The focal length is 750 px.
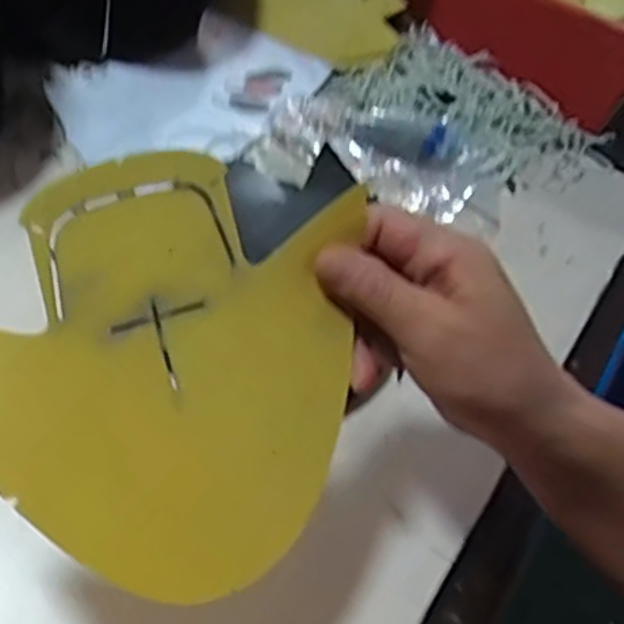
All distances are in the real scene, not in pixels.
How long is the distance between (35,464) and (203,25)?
49.1cm

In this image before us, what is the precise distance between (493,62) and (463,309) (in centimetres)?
37.6

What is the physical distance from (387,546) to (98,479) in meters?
0.197

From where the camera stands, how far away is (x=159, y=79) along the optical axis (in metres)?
0.624

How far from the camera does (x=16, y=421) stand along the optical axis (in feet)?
0.888

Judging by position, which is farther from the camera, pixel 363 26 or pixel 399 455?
pixel 363 26

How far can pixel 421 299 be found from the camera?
33.3 centimetres

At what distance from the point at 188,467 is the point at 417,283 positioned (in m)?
0.126

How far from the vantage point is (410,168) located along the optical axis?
593 mm

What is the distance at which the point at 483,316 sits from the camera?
1.091ft

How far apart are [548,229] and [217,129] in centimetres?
25.5

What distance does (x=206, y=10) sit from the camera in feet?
2.144

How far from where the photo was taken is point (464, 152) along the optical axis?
23.46 inches

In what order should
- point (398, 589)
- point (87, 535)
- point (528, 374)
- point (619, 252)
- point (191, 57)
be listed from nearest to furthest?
point (87, 535) < point (528, 374) < point (398, 589) < point (619, 252) < point (191, 57)

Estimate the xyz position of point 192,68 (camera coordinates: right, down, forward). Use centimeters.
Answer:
(-10.3, -20.7, 64.0)

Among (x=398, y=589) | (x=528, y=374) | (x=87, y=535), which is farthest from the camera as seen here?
(x=398, y=589)

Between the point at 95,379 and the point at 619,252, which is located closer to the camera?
the point at 95,379

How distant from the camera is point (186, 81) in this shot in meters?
0.628

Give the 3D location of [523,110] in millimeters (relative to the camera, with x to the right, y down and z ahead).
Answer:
(157, -155, 635)

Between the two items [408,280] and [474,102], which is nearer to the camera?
[408,280]

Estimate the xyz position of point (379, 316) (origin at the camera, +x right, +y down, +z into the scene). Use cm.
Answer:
(2.7, 0.2, 33.5)

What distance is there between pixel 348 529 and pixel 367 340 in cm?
12.9

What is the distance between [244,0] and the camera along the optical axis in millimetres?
659
